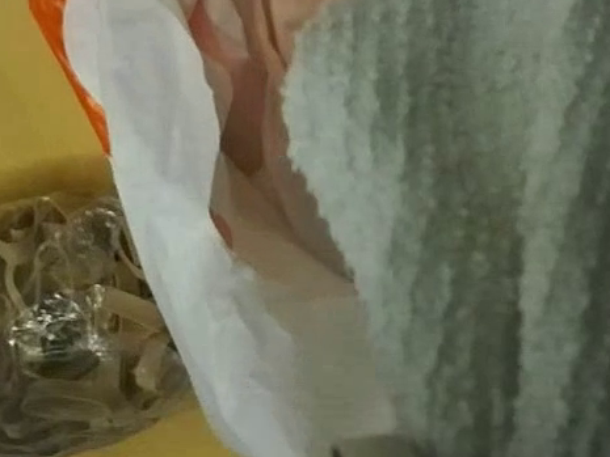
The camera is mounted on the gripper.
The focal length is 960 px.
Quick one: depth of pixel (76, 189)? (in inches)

21.6 in

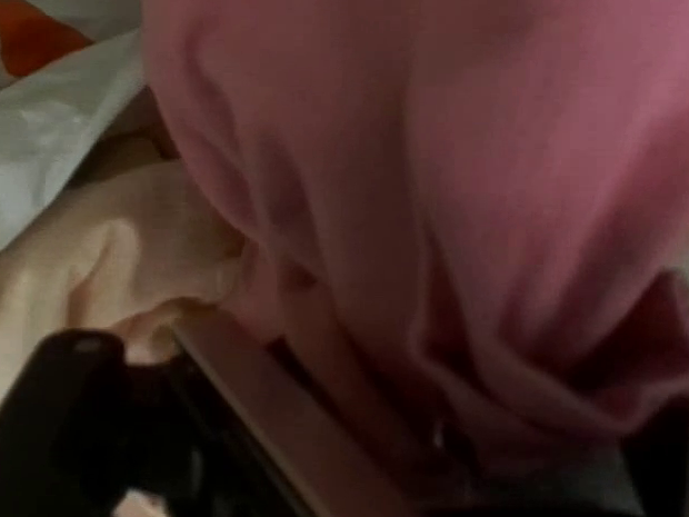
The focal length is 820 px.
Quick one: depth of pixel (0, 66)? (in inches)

8.2 in

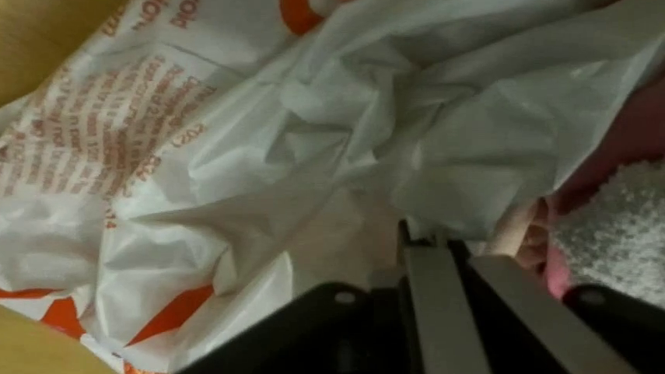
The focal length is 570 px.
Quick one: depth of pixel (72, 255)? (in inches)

8.2 in

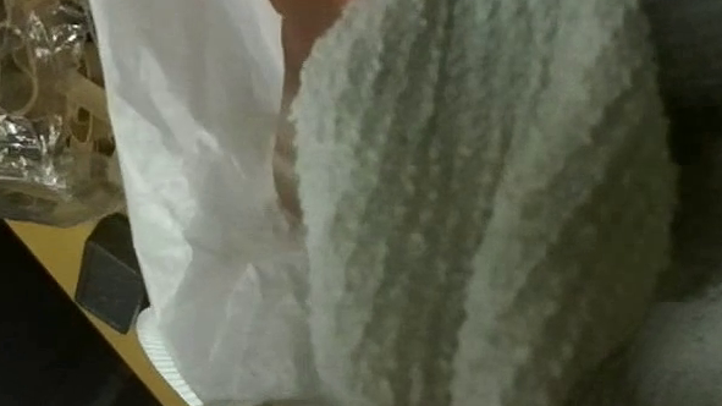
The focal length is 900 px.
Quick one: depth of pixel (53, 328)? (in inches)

33.4 in

